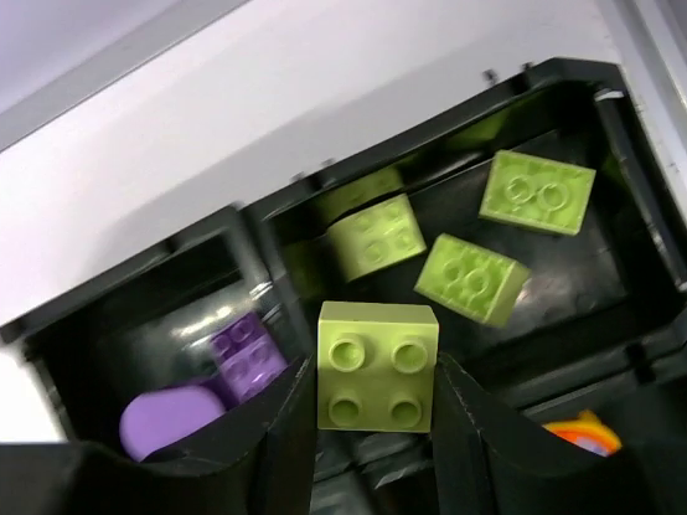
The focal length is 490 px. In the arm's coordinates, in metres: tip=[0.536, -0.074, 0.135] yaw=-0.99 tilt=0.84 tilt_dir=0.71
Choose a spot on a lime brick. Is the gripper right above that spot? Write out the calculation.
Lime brick: pixel (376, 348)
Spot straight below the gripper: (374, 364)
Gap right in the picture ~ 0.004 m
Gap up in the picture ~ 0.007 m
Picture right, in the arm's axes = (cos(yaw), sin(yaw)) = (cos(-0.99), sin(-0.99)) = (0.549, -0.836)
Picture up, in the arm's axes = (-sin(yaw), cos(yaw)) = (0.836, 0.549)
Move = gap right * picture right + gap up * picture up = 0.004 * (0.549, -0.836) + 0.007 * (0.836, 0.549) = (0.008, 0.000) m
Goal = tip + move = (0.536, -0.074) + (0.008, 0.000) = (0.544, -0.074) m
Distance to move = sqrt(0.008**2 + 0.000**2) = 0.008 m
Lined up (within 0.02 m)? 0.008 < 0.02, so yes
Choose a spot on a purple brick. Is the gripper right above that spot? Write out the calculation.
Purple brick: pixel (249, 360)
Spot straight below the gripper: (374, 364)
Gap right in the picture ~ -0.084 m
Gap up in the picture ~ -0.015 m
Picture right, in the arm's axes = (cos(yaw), sin(yaw)) = (cos(-0.99), sin(-0.99)) = (0.549, -0.836)
Picture up, in the arm's axes = (-sin(yaw), cos(yaw)) = (0.836, 0.549)
Move = gap right * picture right + gap up * picture up = -0.084 * (0.549, -0.836) + (-0.015) * (0.836, 0.549) = (-0.059, 0.062) m
Goal = tip + move = (0.536, -0.074) + (-0.059, 0.062) = (0.477, -0.012) m
Distance to move = sqrt((-0.059)**2 + 0.062**2) = 0.086 m
Lined up (within 0.02 m)? 0.086 >= 0.02, so no
